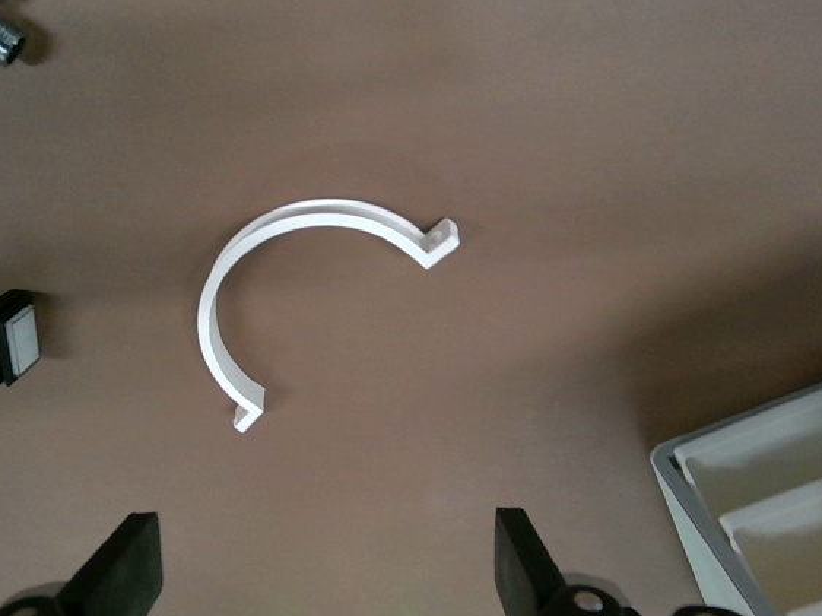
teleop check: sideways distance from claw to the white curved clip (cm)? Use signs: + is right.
4.7

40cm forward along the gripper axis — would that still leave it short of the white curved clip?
no

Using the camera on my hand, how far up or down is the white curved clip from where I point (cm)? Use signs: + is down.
-8.3

